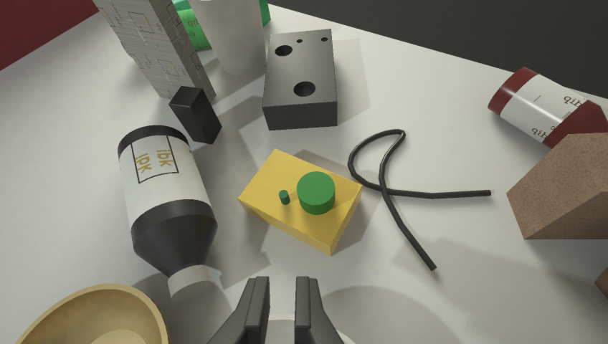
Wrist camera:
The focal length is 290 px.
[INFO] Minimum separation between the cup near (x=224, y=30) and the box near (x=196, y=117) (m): 0.08
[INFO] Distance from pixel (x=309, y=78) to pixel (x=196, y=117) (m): 0.13
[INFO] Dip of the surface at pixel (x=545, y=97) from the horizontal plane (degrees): 27
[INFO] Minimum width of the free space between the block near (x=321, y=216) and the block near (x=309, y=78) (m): 0.05
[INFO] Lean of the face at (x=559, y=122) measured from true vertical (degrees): 33
